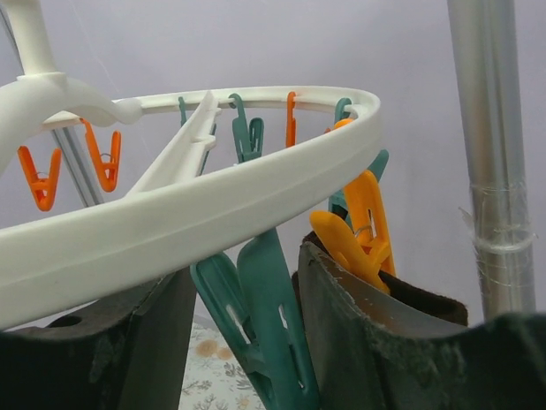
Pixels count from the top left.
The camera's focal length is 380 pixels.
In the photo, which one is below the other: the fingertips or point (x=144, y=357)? Point (x=144, y=357) appears below the fingertips in the photo.
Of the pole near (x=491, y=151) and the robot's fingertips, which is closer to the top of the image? The pole near (x=491, y=151) is closer to the top edge than the robot's fingertips.
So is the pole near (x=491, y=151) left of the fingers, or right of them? Aligning the TCP with the pole near (x=491, y=151) requires a shift to the right.
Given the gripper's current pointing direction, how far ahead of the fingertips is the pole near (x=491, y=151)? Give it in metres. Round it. Along where the gripper points, the separation between its tips and the pole near (x=491, y=151) is 0.03 metres.
